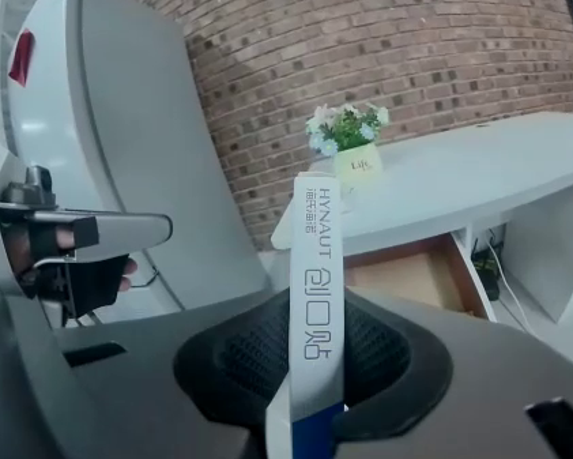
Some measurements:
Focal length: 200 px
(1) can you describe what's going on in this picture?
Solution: a gripper with black, textured pads is holding up a slim white and blue packet with chinese writing on it. behind it there's a white desk with an open drawer and a small pot of flowers on top. a second gripper device with a hand on it is visible off to the left, in front of a pale, rounded appliance or cabinet.
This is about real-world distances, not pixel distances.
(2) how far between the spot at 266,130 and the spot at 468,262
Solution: Straight line: 0.797m.
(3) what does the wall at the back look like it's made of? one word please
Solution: brick
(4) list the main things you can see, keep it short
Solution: packet, grippers, flower pot, desk, open drawer, wall, cable, hand
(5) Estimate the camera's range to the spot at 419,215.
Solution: 0.238m, roughly.
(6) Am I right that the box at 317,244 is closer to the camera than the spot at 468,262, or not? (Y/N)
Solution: Y
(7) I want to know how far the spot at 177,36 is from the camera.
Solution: Roughly 0.545m from the viewpoint.
